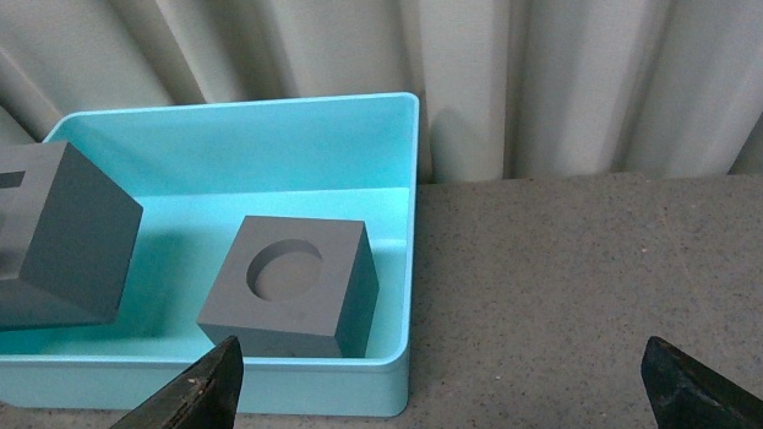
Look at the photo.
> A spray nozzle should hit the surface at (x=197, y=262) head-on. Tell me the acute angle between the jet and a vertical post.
Approximately 1°
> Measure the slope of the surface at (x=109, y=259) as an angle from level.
Approximately 79°
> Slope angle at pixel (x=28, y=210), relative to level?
Approximately 10°
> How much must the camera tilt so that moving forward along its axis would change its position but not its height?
Approximately 46°
